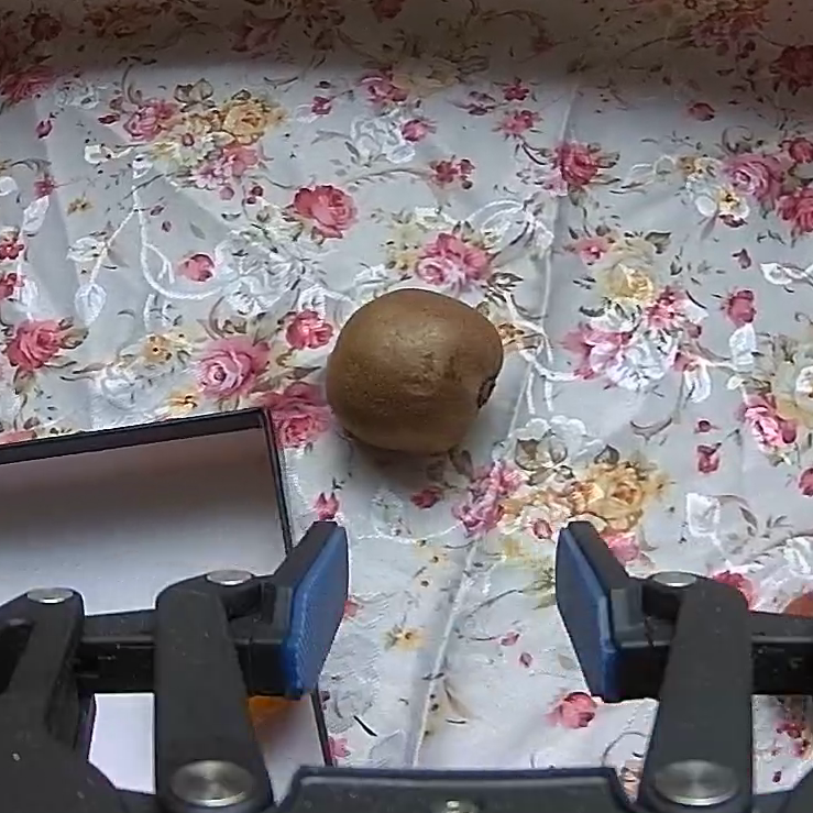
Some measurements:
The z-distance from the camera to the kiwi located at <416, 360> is 9.5 inches.
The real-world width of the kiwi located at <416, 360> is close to 1.9 inches.
